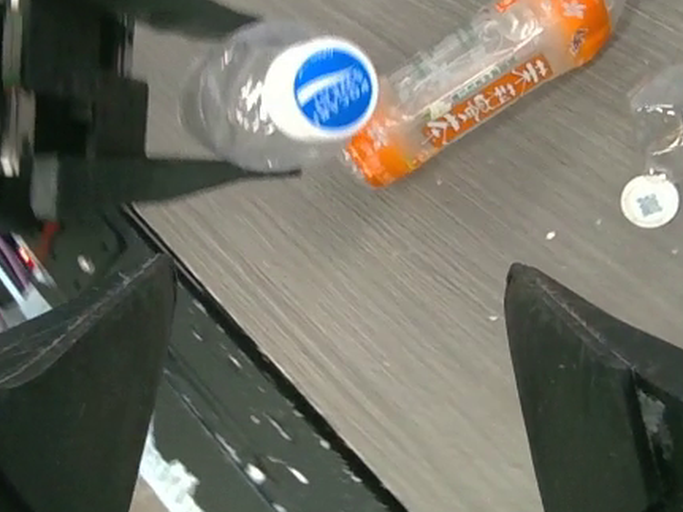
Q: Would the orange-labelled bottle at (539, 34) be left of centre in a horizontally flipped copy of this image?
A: yes
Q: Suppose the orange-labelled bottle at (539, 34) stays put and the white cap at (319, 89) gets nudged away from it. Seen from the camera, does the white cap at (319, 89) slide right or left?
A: left
